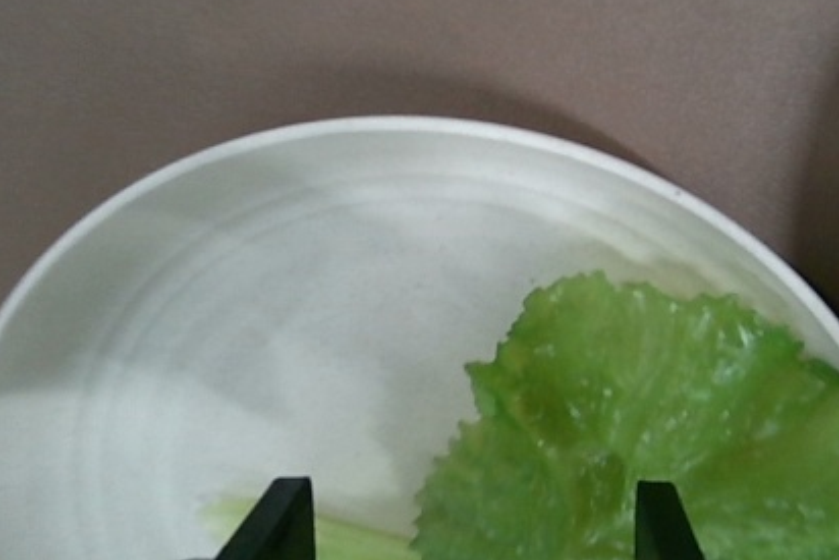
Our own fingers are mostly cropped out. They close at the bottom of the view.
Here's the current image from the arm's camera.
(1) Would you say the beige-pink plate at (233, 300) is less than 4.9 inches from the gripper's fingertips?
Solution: Yes
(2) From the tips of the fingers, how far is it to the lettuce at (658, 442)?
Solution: 1.8 inches
